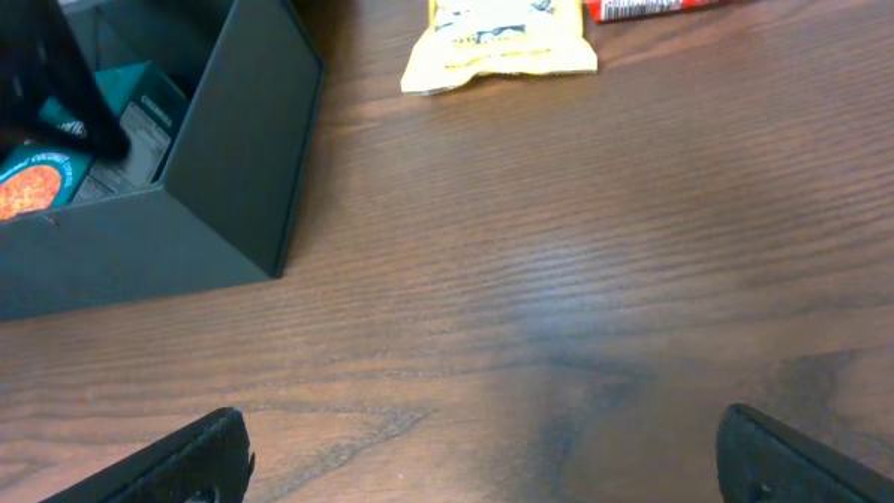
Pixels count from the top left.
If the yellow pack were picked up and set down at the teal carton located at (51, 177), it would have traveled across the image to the left.
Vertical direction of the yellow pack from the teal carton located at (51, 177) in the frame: up
